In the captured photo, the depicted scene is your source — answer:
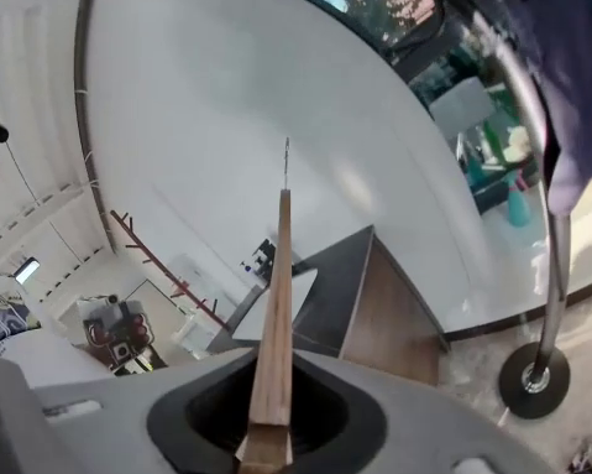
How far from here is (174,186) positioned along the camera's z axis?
0.899 meters

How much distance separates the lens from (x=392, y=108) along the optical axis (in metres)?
0.401

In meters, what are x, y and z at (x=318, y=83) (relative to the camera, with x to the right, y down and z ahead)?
(0.067, -0.405, 0.428)

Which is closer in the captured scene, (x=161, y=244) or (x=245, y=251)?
(x=245, y=251)

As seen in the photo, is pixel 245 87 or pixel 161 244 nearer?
pixel 245 87

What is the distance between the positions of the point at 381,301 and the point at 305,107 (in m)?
0.564

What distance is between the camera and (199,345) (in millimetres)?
1617

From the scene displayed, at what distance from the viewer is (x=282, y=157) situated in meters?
0.596

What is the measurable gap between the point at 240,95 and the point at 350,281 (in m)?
0.640

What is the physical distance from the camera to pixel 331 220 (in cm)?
66.0

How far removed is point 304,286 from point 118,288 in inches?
143.10

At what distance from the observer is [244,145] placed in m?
0.617

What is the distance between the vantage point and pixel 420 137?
41.2 cm

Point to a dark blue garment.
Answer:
[575, 56]

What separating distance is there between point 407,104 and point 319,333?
1.863ft

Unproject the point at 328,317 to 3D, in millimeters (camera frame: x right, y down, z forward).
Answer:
(72, 173, 382)

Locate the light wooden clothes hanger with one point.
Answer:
[274, 298]

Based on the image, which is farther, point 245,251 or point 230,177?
point 245,251

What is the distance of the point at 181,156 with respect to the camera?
2.482 feet
